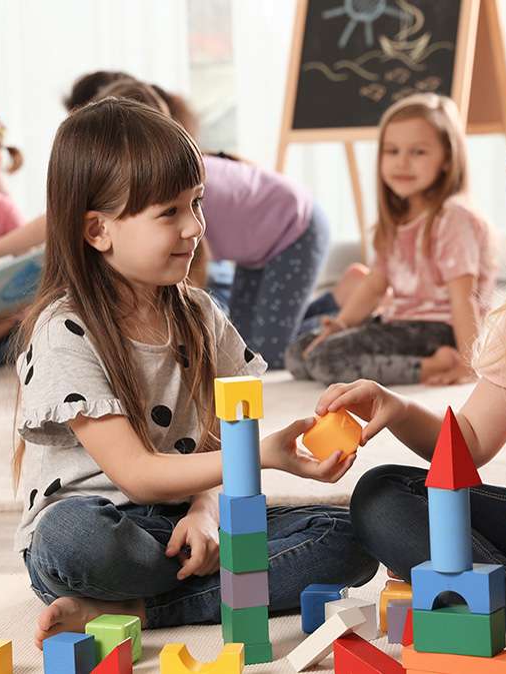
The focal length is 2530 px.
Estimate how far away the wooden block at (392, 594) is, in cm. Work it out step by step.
Edge pixels: (406, 582), (380, 631)
Actual size ≈ 4.5 cm
Size in pixels = √((406 − 380)² + (631 − 582)²) = 55 px
Depth = focal length × actual size ÷ size in pixels = 2530 × 4.5 ÷ 55 = 207.0 cm
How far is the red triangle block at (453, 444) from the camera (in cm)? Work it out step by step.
Edge pixels: (452, 409), (431, 488)
Actual size ≈ 5.9 cm
Size in pixels = √((452 − 431)² + (488 − 409)²) = 82 px
Depth = focal length × actual size ÷ size in pixels = 2530 × 5.9 ÷ 82 = 182.0 cm
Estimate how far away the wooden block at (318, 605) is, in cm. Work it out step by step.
Edge pixels: (342, 585), (303, 632)
Actual size ≈ 5.0 cm
Size in pixels = √((342 − 303)² + (632 − 585)²) = 61 px
Depth = focal length × actual size ÷ size in pixels = 2530 × 5.0 ÷ 61 = 207.4 cm
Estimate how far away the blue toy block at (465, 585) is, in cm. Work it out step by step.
Edge pixels: (411, 585), (504, 590)
Actual size ≈ 6.9 cm
Size in pixels = √((504 − 411)² + (590 − 585)²) = 93 px
Depth = focal length × actual size ÷ size in pixels = 2530 × 6.9 ÷ 93 = 187.7 cm
